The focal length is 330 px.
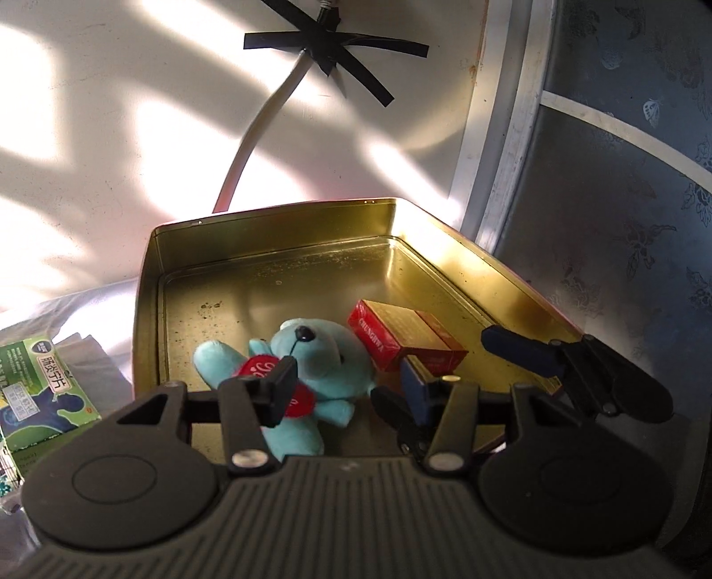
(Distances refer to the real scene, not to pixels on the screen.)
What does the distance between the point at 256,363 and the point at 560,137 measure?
0.474 m

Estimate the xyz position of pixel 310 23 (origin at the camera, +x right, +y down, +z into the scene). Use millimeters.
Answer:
(-38, -271, 265)

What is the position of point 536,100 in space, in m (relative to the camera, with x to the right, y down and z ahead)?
(0.272, -0.267, 0.367)

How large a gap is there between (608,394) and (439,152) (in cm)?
42.4

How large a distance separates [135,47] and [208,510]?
0.351m

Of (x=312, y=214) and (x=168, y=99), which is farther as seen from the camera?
(x=312, y=214)

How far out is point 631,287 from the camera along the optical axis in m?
0.325

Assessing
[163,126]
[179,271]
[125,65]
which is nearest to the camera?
[125,65]

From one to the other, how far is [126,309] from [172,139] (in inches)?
7.08

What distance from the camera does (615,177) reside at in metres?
0.310

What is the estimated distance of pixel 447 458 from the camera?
2.39 inches

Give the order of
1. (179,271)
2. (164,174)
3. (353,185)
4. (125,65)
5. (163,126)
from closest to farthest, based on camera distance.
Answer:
1. (125,65)
2. (163,126)
3. (164,174)
4. (179,271)
5. (353,185)

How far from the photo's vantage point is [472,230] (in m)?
0.534

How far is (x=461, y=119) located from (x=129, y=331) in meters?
0.513

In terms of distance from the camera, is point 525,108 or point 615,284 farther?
point 525,108

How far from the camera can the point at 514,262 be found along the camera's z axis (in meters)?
0.502

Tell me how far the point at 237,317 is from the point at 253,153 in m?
0.178

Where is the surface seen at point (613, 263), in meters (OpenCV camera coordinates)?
(0.362, -0.031, 0.344)

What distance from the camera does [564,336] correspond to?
0.233m

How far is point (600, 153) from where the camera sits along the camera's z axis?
1.048ft

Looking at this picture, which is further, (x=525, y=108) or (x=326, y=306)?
(x=525, y=108)

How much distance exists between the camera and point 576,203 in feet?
1.239

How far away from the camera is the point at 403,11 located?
0.298 m
